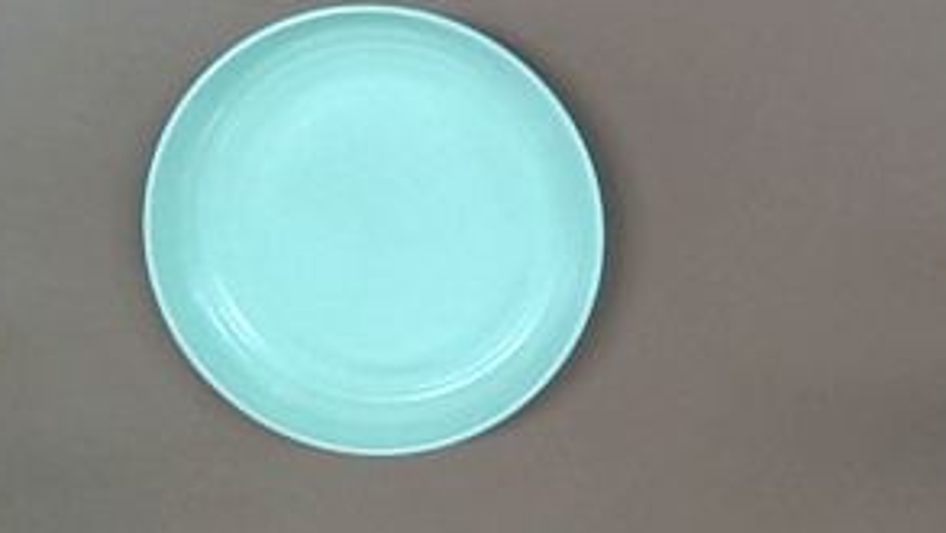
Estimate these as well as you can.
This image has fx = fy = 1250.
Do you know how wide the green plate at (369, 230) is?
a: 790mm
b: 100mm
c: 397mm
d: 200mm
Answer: d
